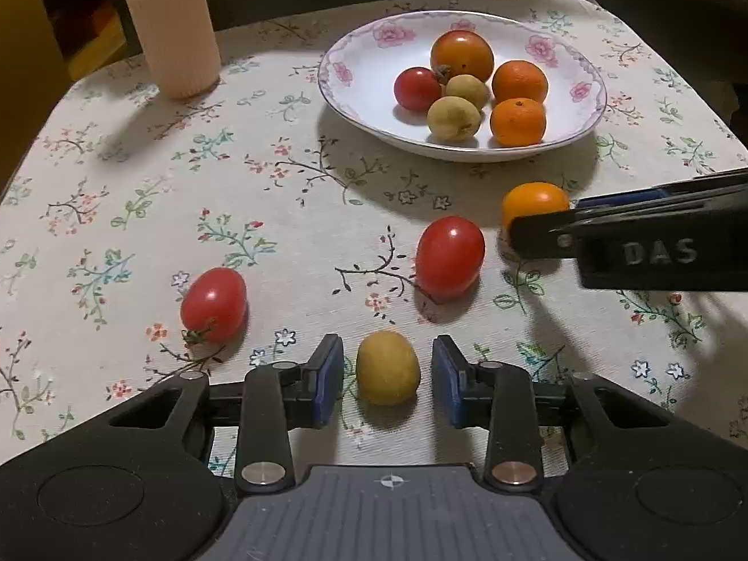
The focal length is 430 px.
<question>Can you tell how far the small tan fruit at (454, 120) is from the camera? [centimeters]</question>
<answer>22.7 centimeters</answer>
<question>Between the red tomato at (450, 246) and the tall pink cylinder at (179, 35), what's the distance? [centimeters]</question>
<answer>25.5 centimeters</answer>
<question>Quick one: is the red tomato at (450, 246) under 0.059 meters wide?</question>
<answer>yes</answer>
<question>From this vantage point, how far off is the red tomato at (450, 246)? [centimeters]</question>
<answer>17.6 centimeters</answer>
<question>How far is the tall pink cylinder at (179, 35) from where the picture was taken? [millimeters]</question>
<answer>259 millimeters</answer>
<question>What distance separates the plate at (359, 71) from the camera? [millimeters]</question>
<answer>279 millimeters</answer>
